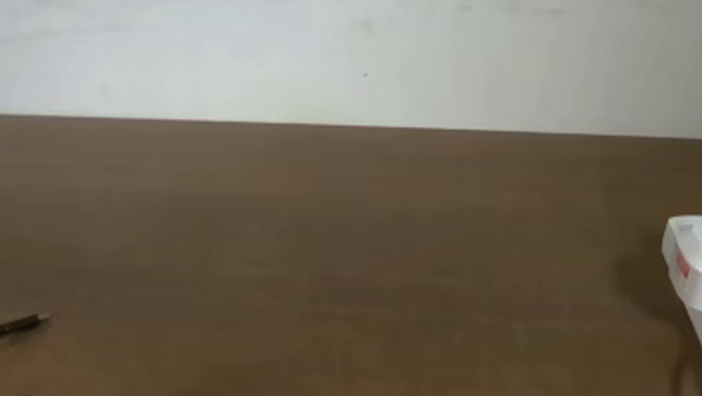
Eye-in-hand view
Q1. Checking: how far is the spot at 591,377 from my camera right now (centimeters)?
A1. 33.4

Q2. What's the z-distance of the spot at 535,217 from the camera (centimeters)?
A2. 47.7

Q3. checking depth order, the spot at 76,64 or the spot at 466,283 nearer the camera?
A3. spot at 466,283

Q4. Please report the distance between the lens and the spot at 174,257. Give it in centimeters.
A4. 44.5

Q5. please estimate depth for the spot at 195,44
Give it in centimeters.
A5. 62.3

